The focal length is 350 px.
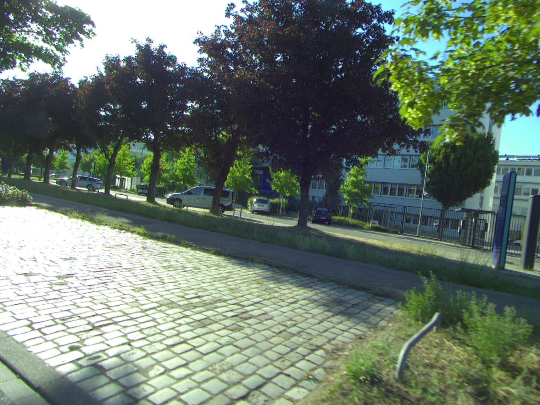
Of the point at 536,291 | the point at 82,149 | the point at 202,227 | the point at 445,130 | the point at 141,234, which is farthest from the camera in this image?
the point at 82,149

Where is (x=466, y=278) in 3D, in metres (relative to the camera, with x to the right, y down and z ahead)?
(4.64, 1.72, 7.97)

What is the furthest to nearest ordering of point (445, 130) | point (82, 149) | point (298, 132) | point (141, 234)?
1. point (82, 149)
2. point (298, 132)
3. point (141, 234)
4. point (445, 130)

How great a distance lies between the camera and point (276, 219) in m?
28.9

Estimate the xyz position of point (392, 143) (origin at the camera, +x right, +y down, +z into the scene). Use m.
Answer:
(5.22, -2.43, 14.64)

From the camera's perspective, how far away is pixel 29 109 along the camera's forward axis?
34.0 metres

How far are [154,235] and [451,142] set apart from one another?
8.53m

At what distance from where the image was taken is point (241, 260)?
783 cm

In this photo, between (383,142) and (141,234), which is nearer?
(141,234)

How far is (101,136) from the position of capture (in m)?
27.0

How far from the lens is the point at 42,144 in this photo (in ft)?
122

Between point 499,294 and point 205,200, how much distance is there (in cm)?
2059

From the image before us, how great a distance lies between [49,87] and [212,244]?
116 ft

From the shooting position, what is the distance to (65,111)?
101 feet

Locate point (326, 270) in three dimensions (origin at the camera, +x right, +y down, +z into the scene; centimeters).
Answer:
(123, 142, 756)

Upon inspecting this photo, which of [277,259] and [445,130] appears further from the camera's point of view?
[277,259]

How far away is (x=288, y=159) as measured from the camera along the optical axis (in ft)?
51.0

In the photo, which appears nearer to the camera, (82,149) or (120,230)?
(120,230)

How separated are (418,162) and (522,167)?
40.5 m

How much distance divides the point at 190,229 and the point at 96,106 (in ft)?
59.5

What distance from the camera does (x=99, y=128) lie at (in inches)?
1020

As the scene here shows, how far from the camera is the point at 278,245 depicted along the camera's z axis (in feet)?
34.8

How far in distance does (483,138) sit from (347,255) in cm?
670
